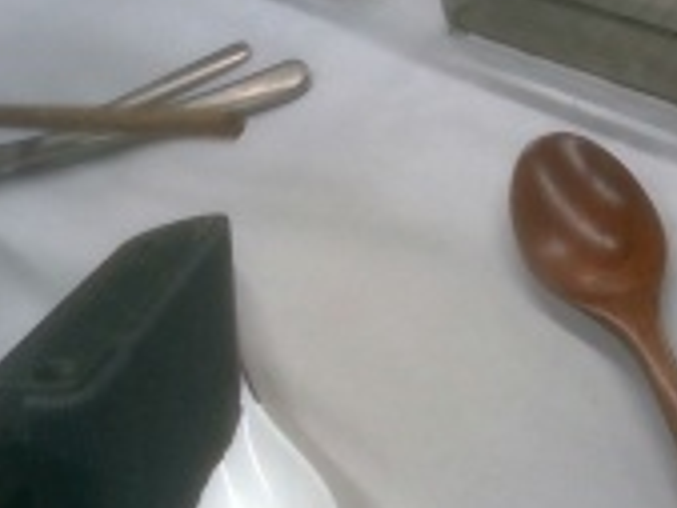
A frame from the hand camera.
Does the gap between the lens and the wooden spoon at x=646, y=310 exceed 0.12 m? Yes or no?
Yes
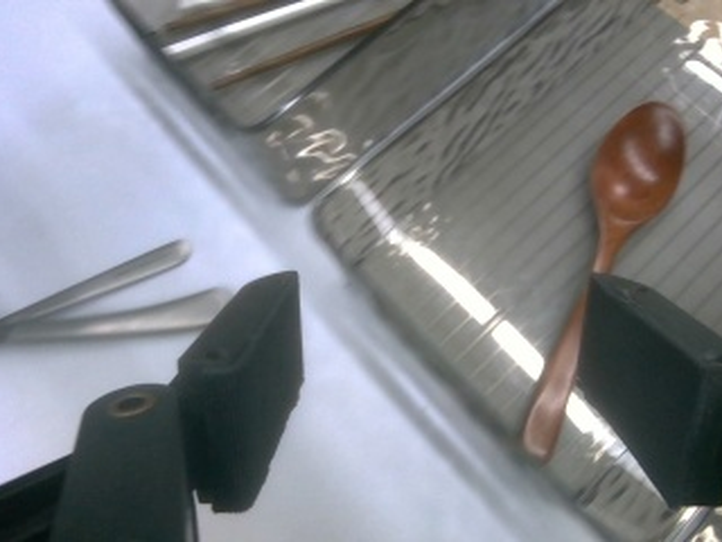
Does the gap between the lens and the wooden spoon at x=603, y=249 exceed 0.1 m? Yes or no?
Yes
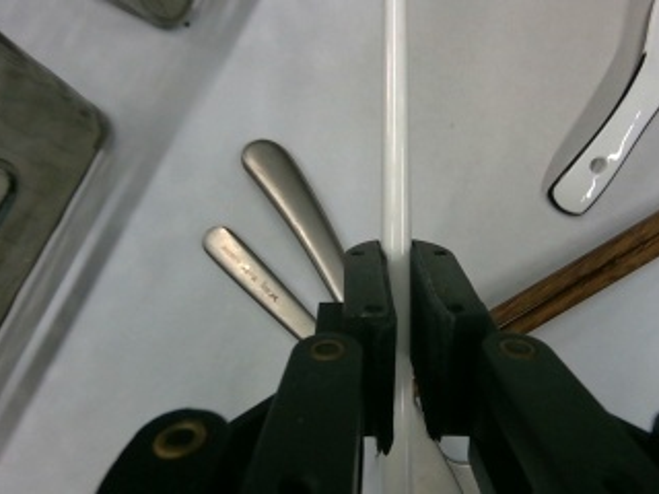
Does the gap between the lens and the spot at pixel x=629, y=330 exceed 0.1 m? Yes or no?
Yes
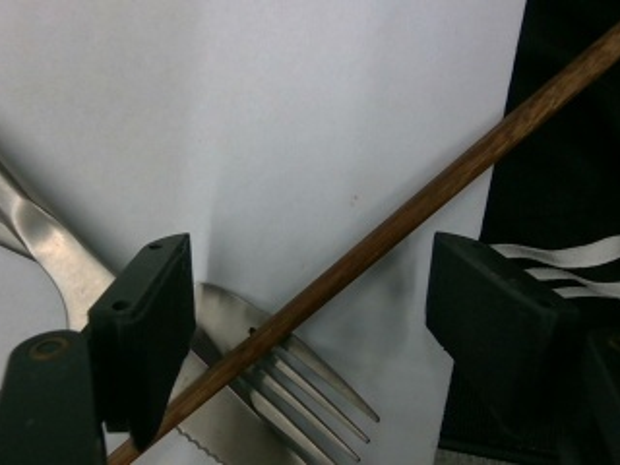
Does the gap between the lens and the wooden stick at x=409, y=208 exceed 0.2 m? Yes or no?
No
